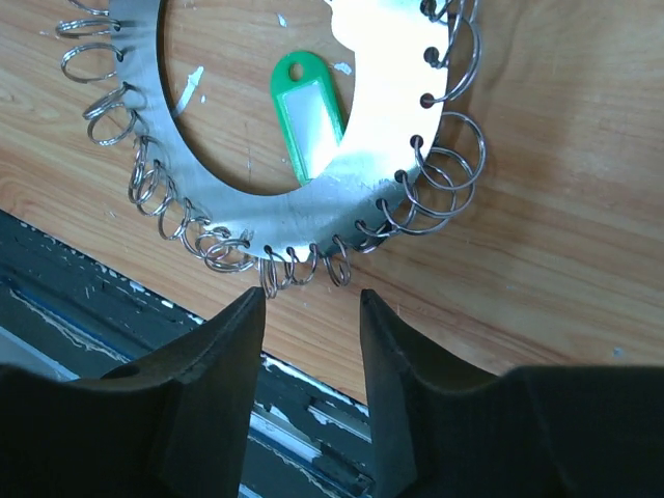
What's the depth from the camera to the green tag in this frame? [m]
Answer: 0.141 meters
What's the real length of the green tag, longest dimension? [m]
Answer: 0.040 meters
